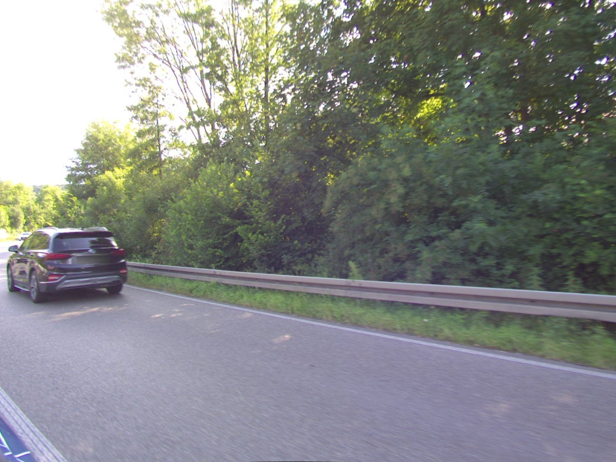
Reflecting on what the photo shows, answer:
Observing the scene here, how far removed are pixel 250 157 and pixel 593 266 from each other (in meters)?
11.1

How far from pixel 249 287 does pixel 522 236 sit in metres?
5.37

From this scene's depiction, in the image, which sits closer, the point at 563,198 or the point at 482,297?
the point at 482,297

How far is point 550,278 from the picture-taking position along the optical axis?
6979 mm

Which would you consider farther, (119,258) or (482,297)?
(119,258)

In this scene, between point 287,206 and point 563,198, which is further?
point 287,206

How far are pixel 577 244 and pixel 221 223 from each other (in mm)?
8740

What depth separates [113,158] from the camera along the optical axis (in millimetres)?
38451

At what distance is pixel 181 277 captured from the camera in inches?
410

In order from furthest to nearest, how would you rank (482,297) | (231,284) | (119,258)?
(231,284) → (119,258) → (482,297)

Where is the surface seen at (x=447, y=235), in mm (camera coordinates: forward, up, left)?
(7249, -82, -2597)

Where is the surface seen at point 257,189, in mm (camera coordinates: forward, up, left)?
(11797, 1255, 1559)

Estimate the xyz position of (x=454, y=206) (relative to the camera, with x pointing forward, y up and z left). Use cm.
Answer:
(752, 45, -282)

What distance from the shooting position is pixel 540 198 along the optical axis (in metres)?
6.83

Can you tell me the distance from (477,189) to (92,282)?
739cm

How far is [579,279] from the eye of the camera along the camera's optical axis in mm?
6981

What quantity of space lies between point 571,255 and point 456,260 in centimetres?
181

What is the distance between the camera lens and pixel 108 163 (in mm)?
39157

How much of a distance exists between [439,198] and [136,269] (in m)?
6.20

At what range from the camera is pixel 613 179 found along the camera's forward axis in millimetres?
6330

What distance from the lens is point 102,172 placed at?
126 feet

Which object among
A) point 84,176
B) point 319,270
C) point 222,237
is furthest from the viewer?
point 84,176

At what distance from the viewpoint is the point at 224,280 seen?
9.15 meters
